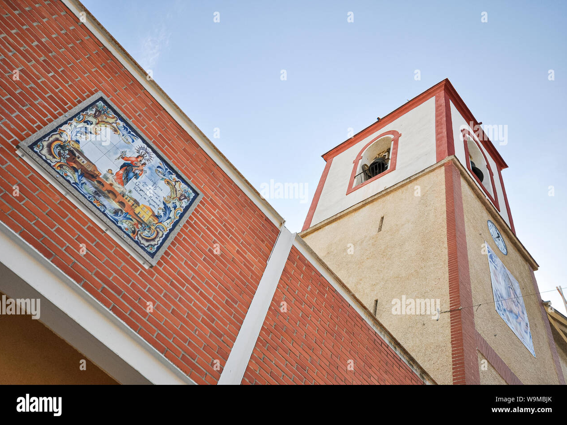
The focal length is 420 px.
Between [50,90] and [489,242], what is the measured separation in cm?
979

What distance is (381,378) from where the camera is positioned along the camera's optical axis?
5.69 meters

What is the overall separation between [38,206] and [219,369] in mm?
2177

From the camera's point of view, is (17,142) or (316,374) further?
(316,374)

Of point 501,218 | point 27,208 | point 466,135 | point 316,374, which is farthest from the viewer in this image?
point 466,135

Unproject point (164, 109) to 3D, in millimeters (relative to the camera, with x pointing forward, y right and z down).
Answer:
(5010, -1405, -1220)

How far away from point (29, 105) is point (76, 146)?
20.8 inches

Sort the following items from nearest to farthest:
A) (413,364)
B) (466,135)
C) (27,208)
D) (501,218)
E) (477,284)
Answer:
(27,208)
(413,364)
(477,284)
(501,218)
(466,135)

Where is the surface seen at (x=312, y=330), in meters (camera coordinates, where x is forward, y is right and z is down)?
(5.19, 0.36, 1.45)

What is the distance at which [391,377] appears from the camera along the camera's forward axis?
232 inches

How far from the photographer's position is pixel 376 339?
6052 millimetres

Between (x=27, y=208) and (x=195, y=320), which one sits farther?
(x=195, y=320)

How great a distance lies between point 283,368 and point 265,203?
2.05 metres

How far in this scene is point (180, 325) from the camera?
12.9 feet

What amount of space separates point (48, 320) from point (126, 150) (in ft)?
5.80

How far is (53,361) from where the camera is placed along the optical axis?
3894 millimetres

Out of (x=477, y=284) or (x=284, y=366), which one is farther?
(x=477, y=284)

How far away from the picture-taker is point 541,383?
352 inches

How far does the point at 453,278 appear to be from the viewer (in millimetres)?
7995

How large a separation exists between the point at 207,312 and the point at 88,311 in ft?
3.82

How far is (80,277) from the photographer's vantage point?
3.45 m

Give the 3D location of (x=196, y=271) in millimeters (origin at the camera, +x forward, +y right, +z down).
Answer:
(4330, -890, 607)

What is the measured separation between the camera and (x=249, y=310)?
463 centimetres
